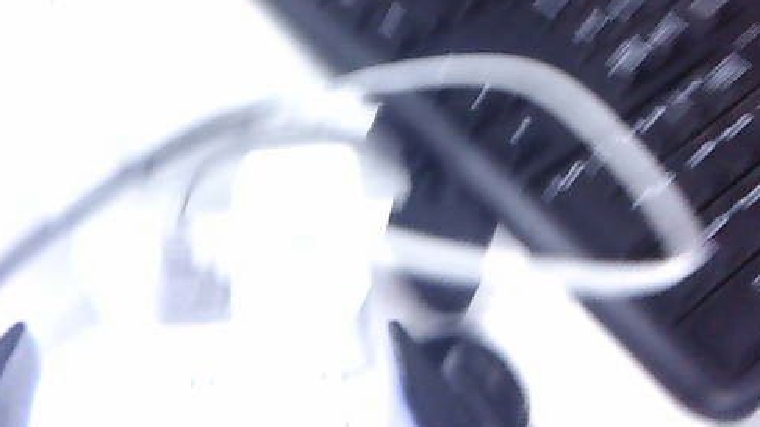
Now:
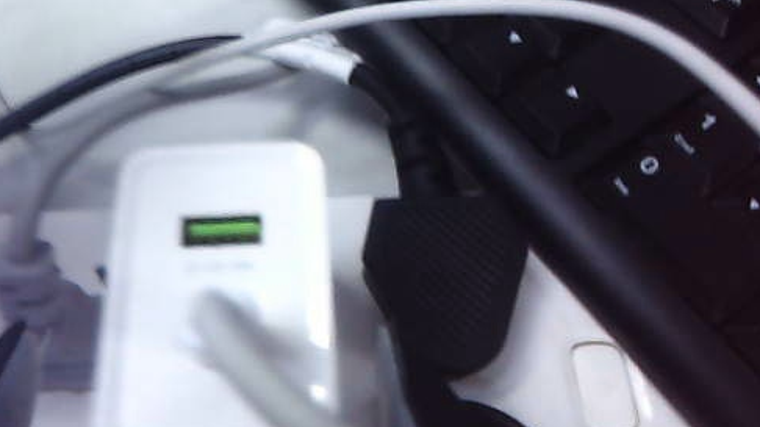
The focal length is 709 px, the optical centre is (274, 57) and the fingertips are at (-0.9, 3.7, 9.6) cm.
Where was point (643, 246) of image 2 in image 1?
[574, 225]
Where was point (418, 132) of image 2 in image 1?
[420, 158]
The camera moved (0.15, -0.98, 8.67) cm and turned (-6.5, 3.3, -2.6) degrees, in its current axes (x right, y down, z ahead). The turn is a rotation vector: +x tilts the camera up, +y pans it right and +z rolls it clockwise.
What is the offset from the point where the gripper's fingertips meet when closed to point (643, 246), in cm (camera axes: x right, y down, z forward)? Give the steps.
Match in image 1: (574, 225)
Lens distortion: small
Without the rotation = (574, 225) rotated by (6.5, -3.3, 2.6) degrees = (516, 151)
Disparity in x = 516 - 643 = -127 px
Pixels from centre = 516 - 274 = 242 px
Depth = (focal length * move right - pixels from centre * move ahead) / disparity = (709 * 0.15 - 242 * 8.67) / (-127) = (106.35 - 2098.14) / (-127) = -1991.79 / (-127) = 15.7 cm
Right of the camera = (x - centre x) * depth / focal length = (643 - 274) * 15.7 / 709 = 8.2 cm
Down from the camera = (y - centre y) * depth / focal length = (246 - 57) * 15.7 / 709 = 4.2 cm
Offset = (right, down, depth) - fingertips = (8.2, 4.2, 15.7) - (-0.9, 3.7, 9.6) = (9.1, 0.5, 6.1) cm
If I closed now, would that point be between the fingertips? no
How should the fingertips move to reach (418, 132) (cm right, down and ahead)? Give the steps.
Match in image 1: (420, 158)
Lens distortion: small
Without the rotation = (420, 158) rotated by (6.5, -3.3, 2.6) degrees = (374, 82)
Disparity in y = 82 - 132 = -50 px
Pixels from centre = 82 - 57 = 25 px
Depth = (focal length * move down - pixels from centre * move ahead) / disparity = (709 * (-0.98) - 25 * 8.67) / (-50) = (-694.82 - 216.75) / (-50) = -911.57 / (-50) = 18.2 cm
Right of the camera = (x - centre x) * depth / focal length = (418 - 274) * 18.2 / 709 = 3.7 cm
Down from the camera = (y - centre y) * depth / focal length = (132 - 57) * 18.2 / 709 = 1.9 cm
Offset = (right, down, depth) - fingertips = (3.7, 1.9, 18.2) - (-0.9, 3.7, 9.6) = (4.6, -1.8, 8.6) cm
If I closed now, would that point be between the fingertips? no
